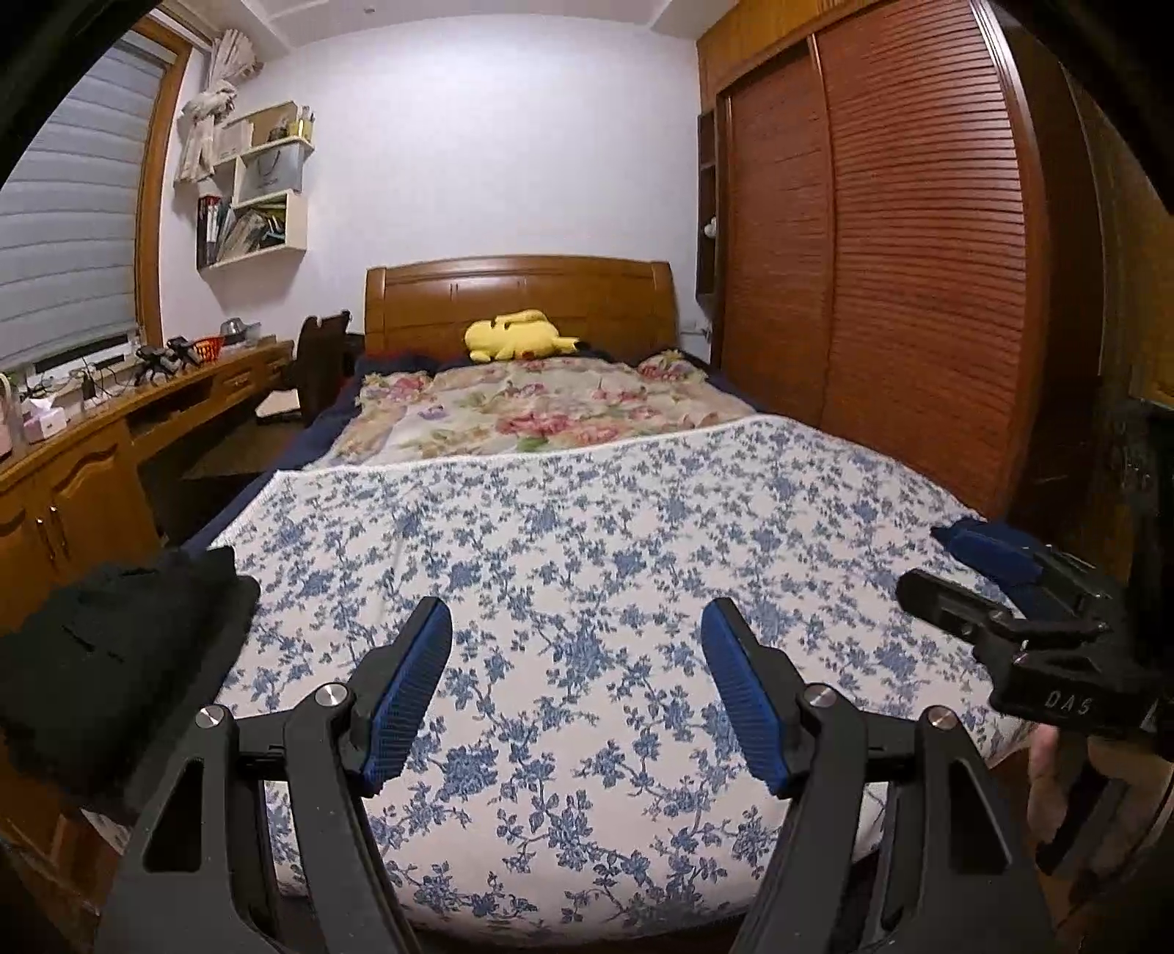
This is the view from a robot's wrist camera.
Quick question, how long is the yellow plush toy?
around 39.0 cm
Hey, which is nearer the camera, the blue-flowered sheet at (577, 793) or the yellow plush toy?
the blue-flowered sheet
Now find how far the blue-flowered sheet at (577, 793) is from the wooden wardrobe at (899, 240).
around 128.7 cm
